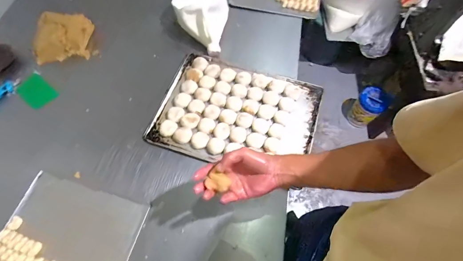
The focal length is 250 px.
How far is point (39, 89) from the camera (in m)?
0.831
